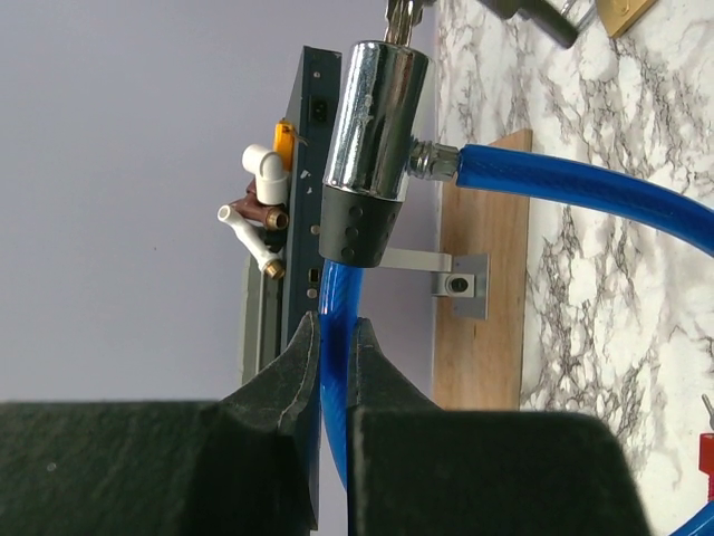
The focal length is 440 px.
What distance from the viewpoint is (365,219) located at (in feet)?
0.426

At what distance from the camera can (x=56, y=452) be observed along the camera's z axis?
0.032 m

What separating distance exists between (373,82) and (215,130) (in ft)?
2.260

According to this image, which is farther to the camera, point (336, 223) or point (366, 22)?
point (366, 22)

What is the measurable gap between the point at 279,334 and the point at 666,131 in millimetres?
459

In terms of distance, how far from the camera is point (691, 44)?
404mm

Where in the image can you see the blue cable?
[557,184]

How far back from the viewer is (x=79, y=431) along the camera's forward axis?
33 millimetres

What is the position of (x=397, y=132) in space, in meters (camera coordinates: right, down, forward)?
(0.011, -0.041, 0.126)

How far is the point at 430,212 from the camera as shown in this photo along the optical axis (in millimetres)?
860

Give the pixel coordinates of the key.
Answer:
[403, 13]

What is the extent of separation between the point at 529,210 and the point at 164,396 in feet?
2.003

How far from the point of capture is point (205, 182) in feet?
2.370

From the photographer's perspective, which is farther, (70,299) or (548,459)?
(70,299)

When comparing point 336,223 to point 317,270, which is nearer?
point 336,223

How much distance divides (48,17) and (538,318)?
2.797 ft

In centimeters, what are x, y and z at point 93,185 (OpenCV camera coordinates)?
(-41.3, -13.5, 67.0)

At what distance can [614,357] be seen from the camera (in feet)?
1.509

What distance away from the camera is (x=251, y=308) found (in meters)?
0.519

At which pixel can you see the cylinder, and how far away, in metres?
(374, 112), 0.123 metres
